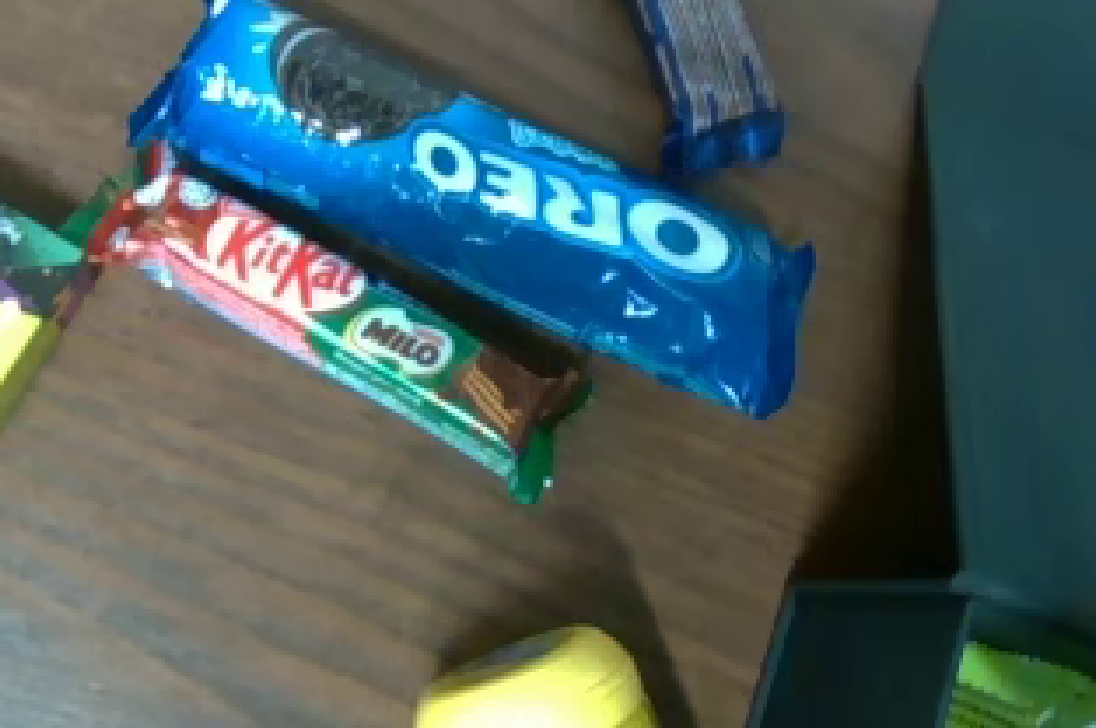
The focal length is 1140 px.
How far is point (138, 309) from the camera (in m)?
0.304
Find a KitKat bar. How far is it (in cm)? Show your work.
Position in the image: (187, 232)
Opposite edges: (112, 200), (552, 439)
Size in the image = sqrt((552 - 112)^2 + (439 - 200)^2) = 501 px
True size: about 12.9 cm
Distance from the camera = focal length * true size / size in the image = 1140 * 12.9 / 501 = 29.4 cm
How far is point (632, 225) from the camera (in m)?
0.289
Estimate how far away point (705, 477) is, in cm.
32.7
